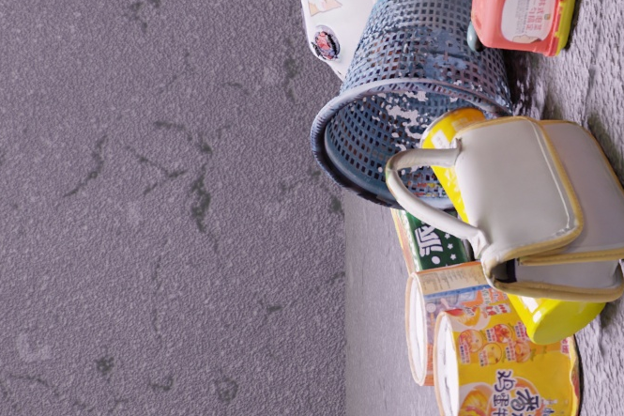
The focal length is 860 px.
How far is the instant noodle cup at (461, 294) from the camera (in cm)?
95.1
